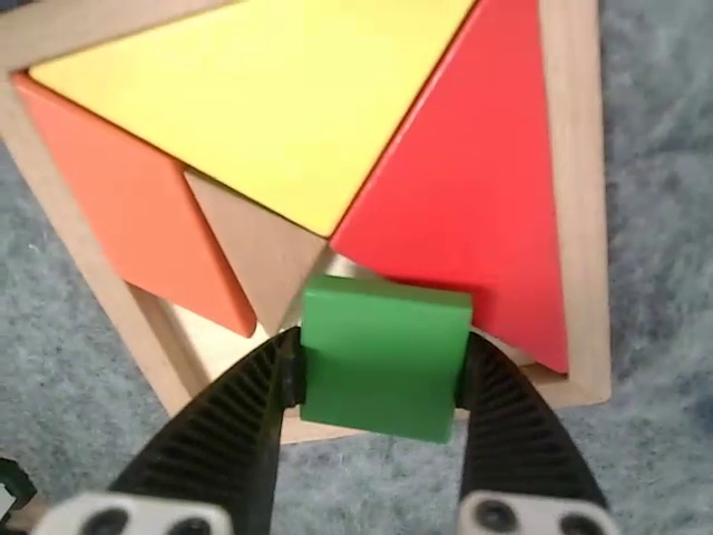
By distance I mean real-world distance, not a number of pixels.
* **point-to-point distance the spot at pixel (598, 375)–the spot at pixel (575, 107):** 7.3 centimeters.
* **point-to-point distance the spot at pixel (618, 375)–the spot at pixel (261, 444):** 10.9 centimeters.
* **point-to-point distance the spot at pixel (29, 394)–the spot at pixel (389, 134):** 14.4 centimeters.
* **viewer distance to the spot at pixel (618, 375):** 14.7 centimeters.
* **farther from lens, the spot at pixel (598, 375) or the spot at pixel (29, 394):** The spot at pixel (29, 394).
